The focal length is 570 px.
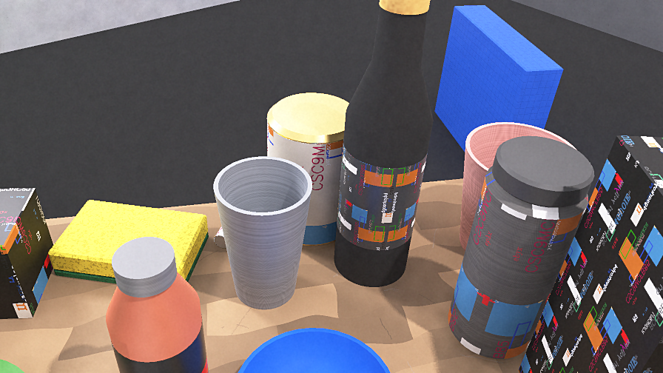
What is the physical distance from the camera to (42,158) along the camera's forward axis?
77.55 inches

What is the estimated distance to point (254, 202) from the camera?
42.3cm

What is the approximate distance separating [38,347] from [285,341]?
169 mm

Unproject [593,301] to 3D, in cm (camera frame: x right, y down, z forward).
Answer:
(13.6, 6.0, 29.4)

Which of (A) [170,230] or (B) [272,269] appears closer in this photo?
(B) [272,269]

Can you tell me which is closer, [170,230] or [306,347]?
[306,347]

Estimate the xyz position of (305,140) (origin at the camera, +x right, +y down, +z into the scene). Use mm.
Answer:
(-19, -34, 416)

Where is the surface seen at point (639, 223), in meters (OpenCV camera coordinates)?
(0.139, 0.017, 0.256)

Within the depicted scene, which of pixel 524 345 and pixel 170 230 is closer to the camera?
pixel 524 345

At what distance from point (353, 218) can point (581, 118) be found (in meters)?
2.273

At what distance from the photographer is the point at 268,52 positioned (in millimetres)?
2771

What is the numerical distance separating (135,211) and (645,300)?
371 mm

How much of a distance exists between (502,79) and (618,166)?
1643mm

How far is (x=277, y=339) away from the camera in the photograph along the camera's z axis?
37.7 cm

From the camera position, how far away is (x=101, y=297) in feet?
1.393

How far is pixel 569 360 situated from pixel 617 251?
3.14 inches

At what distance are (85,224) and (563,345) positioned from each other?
1.170 ft

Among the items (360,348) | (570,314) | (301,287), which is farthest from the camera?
(301,287)

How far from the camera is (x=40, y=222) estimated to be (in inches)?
16.58

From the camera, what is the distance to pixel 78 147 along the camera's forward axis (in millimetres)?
2032

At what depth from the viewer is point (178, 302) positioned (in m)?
0.293

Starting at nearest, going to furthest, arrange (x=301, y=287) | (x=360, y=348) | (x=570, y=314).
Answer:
1. (x=570, y=314)
2. (x=360, y=348)
3. (x=301, y=287)

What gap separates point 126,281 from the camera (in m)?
0.273
